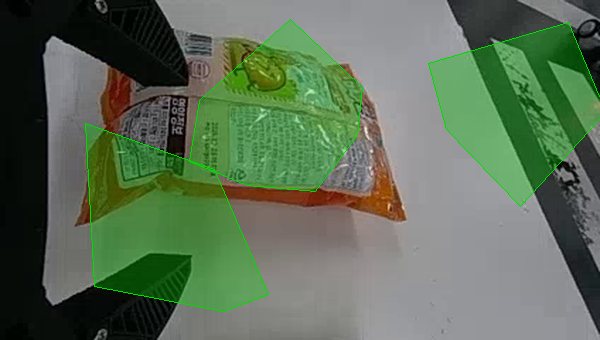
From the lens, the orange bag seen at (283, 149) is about 0.205 m away.
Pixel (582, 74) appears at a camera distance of 2.908 m.
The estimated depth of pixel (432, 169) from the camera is 0.352 m.
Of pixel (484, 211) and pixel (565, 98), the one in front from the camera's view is pixel (484, 211).
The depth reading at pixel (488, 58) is 2.270 m.
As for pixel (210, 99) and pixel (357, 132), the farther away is pixel (357, 132).
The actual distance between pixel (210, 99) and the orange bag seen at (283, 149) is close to 0.057 m.
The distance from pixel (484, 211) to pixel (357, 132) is 0.217 m.
